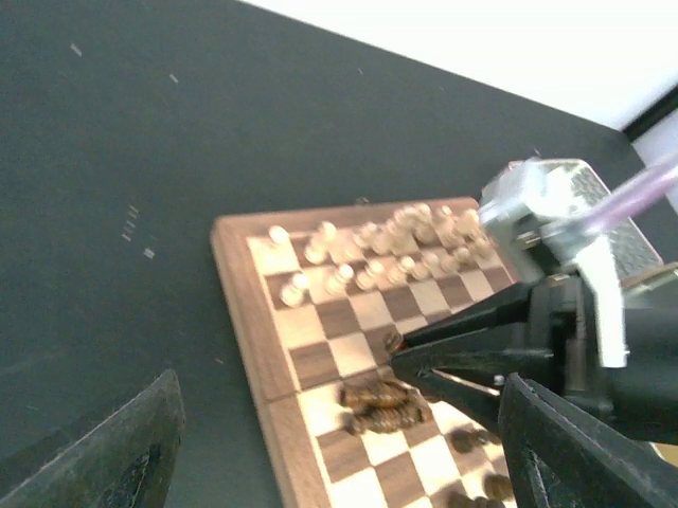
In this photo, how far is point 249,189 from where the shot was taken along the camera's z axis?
0.38 meters

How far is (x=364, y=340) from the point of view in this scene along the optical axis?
31.3 cm

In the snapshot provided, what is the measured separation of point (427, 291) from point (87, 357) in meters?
0.26

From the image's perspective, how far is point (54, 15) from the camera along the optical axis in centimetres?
39.4

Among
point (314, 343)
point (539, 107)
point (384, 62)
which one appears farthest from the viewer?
point (539, 107)

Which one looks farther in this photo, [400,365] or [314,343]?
[314,343]

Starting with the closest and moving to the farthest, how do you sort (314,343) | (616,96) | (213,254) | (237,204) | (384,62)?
(314,343) → (213,254) → (237,204) → (384,62) → (616,96)

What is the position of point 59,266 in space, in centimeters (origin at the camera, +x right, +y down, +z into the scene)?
(-19.0, 0.6, 27.9)

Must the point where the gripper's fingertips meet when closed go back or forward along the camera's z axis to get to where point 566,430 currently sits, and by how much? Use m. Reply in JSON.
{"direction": "back", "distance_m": 0.028}

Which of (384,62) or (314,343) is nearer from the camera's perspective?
(314,343)

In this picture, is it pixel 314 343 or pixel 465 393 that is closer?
pixel 465 393

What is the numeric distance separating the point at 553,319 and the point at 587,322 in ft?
0.04

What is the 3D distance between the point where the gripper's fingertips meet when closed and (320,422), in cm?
18.8

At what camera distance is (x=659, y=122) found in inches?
32.29

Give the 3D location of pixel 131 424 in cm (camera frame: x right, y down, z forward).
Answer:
(-3.8, 3.0, 7.4)

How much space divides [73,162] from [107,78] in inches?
4.18

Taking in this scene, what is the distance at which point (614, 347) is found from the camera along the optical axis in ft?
0.53

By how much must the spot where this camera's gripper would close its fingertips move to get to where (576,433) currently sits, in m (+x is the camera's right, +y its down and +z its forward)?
(0.037, -0.005, -0.030)

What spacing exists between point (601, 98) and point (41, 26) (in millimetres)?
883

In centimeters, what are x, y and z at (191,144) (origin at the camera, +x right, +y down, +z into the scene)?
(-13.6, -10.2, 37.6)

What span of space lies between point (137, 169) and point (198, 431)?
214 mm

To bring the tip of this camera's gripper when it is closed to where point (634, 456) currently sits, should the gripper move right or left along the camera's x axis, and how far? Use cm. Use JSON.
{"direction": "right", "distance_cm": 4.2}

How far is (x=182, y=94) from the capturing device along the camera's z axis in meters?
0.41

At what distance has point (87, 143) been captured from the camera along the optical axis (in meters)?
0.34

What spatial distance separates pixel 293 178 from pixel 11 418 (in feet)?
0.91

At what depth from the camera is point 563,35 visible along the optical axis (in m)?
0.67

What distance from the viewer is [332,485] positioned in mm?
251
